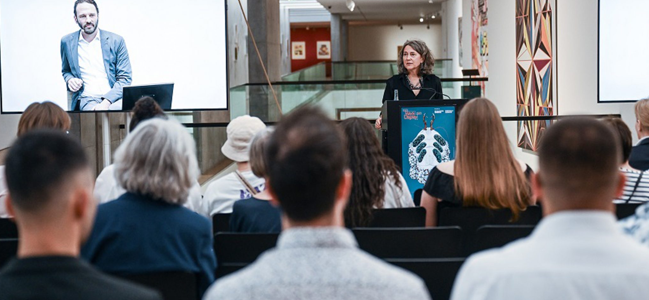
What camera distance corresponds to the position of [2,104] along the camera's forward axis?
6065 millimetres

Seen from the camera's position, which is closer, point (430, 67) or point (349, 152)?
point (349, 152)

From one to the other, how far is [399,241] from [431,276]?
0.99 feet

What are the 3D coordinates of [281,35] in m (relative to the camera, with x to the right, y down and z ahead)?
(-1.58, -4.20, 30.36)

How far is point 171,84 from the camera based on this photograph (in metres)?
6.31

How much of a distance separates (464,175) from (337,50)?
30533 mm

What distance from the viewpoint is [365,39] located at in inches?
1570

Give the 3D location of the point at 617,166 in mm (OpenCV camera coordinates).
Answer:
(548, 31, 1523)

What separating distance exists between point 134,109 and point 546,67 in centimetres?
616

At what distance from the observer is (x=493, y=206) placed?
10.5ft

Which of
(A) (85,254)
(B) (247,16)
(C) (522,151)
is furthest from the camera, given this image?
(B) (247,16)

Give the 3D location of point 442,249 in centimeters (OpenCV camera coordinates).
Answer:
(38, 32, 265)

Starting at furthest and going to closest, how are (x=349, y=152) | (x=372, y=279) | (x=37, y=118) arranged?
(x=37, y=118) > (x=349, y=152) > (x=372, y=279)

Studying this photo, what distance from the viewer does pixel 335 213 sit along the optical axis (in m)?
1.40

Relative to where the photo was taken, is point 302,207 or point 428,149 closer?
point 302,207

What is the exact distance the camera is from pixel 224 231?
3192mm

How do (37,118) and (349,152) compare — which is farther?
(37,118)

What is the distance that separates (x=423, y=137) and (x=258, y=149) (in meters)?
2.20

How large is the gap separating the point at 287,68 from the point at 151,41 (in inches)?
973

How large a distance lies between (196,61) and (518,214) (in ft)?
12.4

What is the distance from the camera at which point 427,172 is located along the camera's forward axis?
517cm

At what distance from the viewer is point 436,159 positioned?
517 cm

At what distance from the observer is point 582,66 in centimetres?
812
